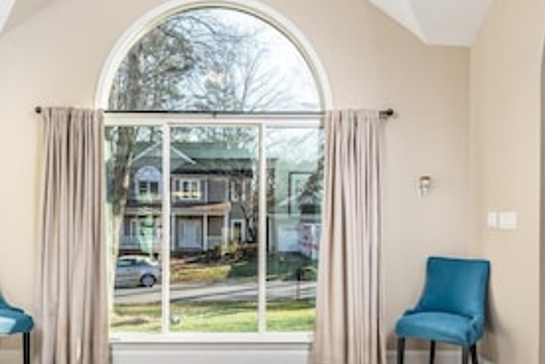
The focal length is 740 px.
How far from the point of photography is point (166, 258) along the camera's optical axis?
6.01 meters

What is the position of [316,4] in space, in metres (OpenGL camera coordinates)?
(0.35, 1.45, -6.00)

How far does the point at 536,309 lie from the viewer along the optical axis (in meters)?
5.00

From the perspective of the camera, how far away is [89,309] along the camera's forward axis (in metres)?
5.69

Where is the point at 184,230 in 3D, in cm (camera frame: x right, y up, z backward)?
(-73, -39, -604)

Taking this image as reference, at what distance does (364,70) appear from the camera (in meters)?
6.04

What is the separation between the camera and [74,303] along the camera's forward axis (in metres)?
5.64

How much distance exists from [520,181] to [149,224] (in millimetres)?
2848

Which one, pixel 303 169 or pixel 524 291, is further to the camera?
pixel 303 169

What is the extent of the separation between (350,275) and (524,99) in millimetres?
1857

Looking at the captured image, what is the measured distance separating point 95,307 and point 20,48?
214 centimetres

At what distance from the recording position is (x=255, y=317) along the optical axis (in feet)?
19.9

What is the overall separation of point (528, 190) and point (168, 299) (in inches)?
113

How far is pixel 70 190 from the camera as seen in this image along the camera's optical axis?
5.67 m

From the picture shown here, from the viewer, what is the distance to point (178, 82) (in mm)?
5975

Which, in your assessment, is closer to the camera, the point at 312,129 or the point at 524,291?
the point at 524,291

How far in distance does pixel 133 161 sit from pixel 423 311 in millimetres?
2572

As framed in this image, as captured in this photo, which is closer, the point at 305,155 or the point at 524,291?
the point at 524,291

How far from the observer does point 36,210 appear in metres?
5.73

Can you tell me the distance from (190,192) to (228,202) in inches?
12.6

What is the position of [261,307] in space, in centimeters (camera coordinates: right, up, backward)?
(-10, -102, -608)
